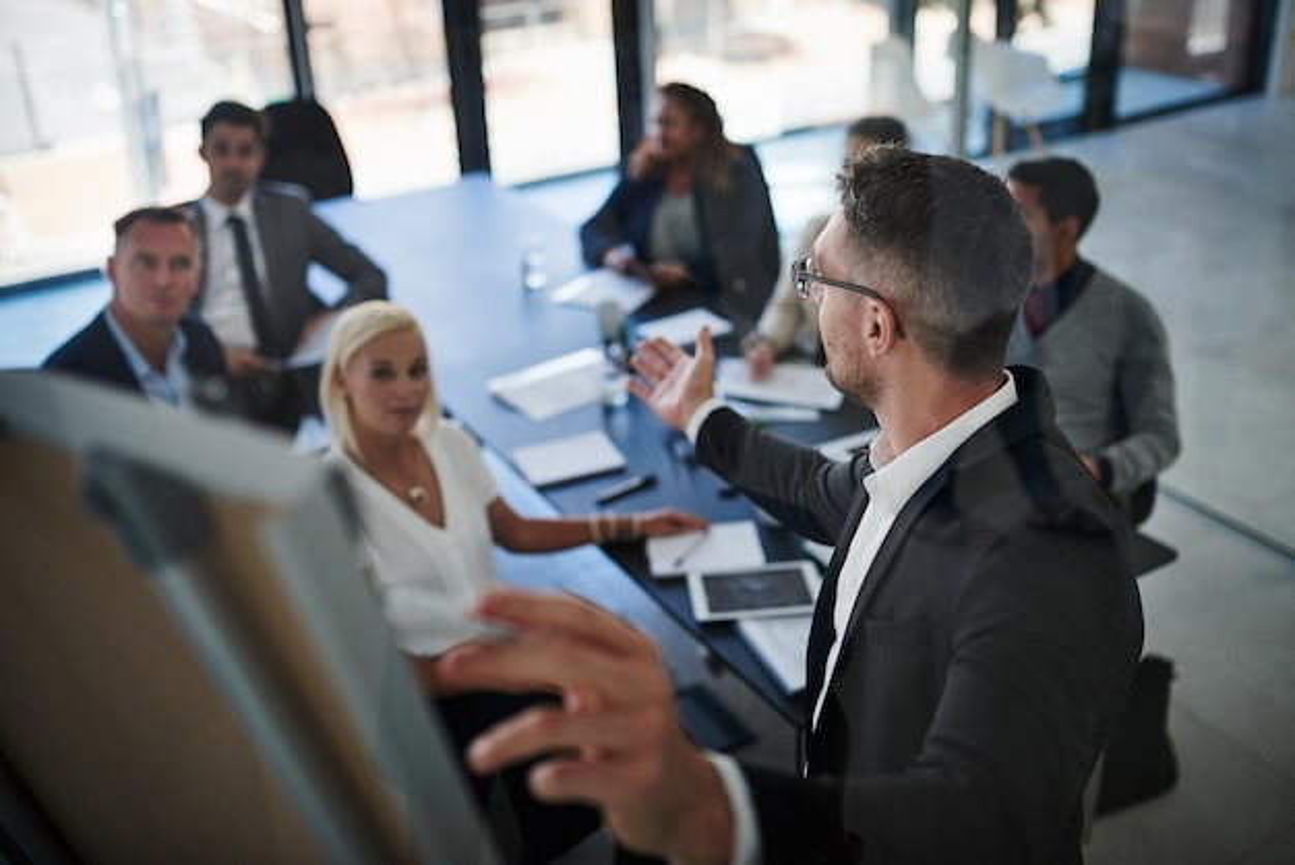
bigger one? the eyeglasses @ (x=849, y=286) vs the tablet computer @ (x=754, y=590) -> the tablet computer
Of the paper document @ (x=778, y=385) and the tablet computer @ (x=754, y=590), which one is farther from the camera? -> the paper document
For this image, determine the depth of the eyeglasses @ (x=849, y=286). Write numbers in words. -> two hundred twenty-three centimetres
